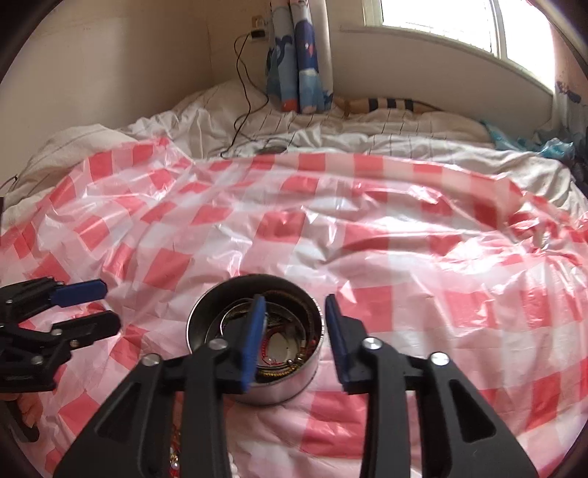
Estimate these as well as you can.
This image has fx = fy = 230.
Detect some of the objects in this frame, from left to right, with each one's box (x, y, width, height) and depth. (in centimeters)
- round metal container: [186, 274, 139, 132]; 16.6 cm
- black cable: [220, 33, 49, 125]; 64.9 cm

